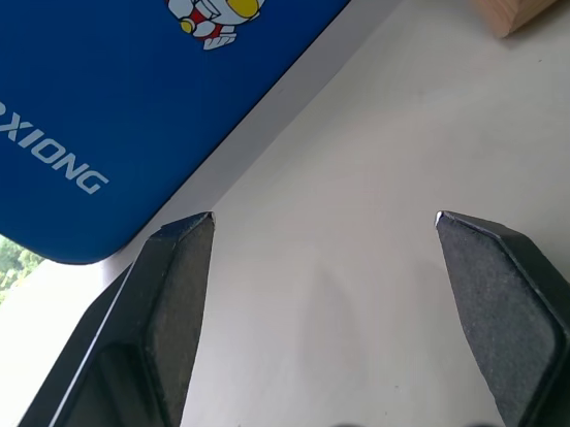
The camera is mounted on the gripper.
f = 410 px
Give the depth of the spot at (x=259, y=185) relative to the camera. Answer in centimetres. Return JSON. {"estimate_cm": 21.3}
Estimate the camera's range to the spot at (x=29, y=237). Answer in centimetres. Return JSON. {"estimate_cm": 23.9}
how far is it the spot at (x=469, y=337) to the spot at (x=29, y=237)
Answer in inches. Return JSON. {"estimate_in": 9.6}
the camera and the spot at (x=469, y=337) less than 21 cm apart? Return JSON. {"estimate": true}
